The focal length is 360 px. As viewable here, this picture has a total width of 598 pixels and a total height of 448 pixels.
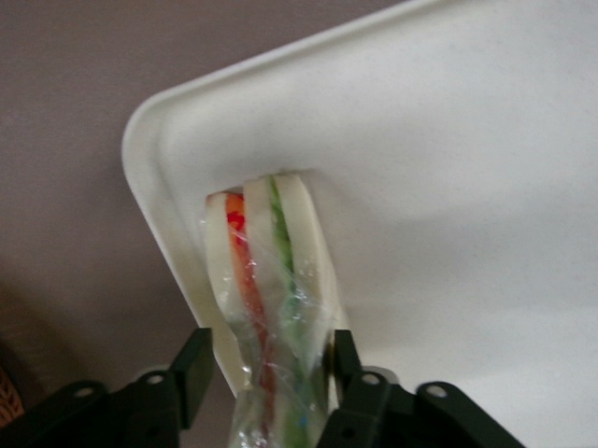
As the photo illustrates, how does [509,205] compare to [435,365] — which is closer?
[509,205]

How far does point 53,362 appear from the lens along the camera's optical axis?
252 millimetres

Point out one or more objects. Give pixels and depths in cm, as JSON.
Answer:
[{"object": "cream tray", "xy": [448, 140], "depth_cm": 15.5}, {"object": "sandwich", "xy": [271, 271], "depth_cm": 14.5}]

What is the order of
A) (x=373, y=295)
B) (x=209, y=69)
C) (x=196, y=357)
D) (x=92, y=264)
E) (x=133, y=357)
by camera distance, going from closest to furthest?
(x=196, y=357) < (x=209, y=69) < (x=373, y=295) < (x=92, y=264) < (x=133, y=357)

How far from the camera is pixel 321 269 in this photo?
14.7cm

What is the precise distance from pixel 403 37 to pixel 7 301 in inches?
10.97

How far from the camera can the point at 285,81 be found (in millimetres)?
155

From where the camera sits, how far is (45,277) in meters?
0.22

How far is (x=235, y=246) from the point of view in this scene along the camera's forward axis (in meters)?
0.15

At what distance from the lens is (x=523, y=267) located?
17.2 cm

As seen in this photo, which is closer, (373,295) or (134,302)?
(373,295)

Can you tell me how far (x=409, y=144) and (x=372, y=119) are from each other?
0.02m

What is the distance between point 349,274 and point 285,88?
0.10 meters

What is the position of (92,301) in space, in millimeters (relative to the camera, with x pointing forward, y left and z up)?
(224, 130, -45)

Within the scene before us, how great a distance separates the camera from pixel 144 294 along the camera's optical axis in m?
0.22

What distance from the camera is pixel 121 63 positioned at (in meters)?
0.16

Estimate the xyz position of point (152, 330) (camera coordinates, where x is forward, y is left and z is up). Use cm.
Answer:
(22.6, 9.3, -6.4)

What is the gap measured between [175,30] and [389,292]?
159 millimetres
